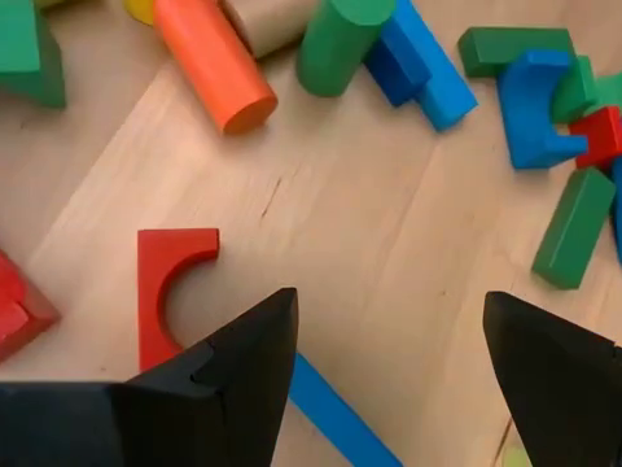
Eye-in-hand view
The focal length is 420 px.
Q1. Assess if the point at (113, 275) is at a larger distance from the camera than the point at (481, 261).
A1. no

Q2. From the camera, how far is the point at (246, 222)? Use a full sentence.
A2. The camera is separated from the point at (246, 222) by 0.203 metres.

Q3. Depth estimate for the point at (157, 171), please. Use a full sentence.
A3. The depth of the point at (157, 171) is 0.198 metres.

Q4. Work out how far the point at (446, 374) is from the camera's viewpoint. Use a full sentence.
A4. Along the camera's viewing axis, the point at (446, 374) is 0.211 metres out.

Q5. How far back from the lens is the point at (517, 436)? Use a full sentence.
A5. The distance from the camera to the point at (517, 436) comes out to 0.214 metres.

Q6. Depth reading at the point at (414, 300)? Use a full sentence.
A6. The point at (414, 300) appears at a camera distance of 0.214 metres.

